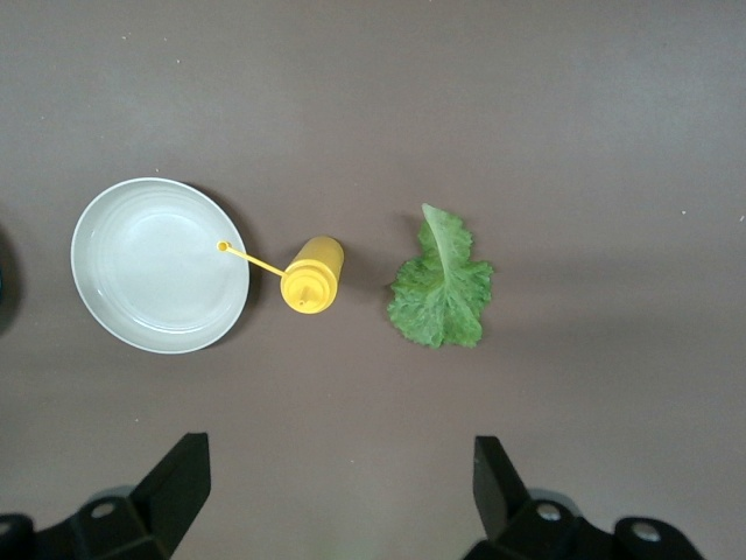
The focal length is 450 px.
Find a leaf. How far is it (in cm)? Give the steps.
Location: (441, 288)
Opposite edges: (423, 345), (467, 231)
Size in the image = √((467 - 423)² + (345 - 231)²) = 122 px
Actual size ≈ 13.9 cm
Depth = focal length × actual size / size in the image = 450 × 13.9 / 122 = 51.3 cm
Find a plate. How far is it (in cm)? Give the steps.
Location: (156, 282)
Opposite edges: (71, 265), (247, 265)
Size in the image = 247 - 71 = 176 px
Actual size ≈ 19.5 cm
Depth = focal length × actual size / size in the image = 450 × 19.5 / 176 = 49.9 cm
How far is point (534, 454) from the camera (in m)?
0.566
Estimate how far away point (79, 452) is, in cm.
57.9
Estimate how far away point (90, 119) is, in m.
0.483
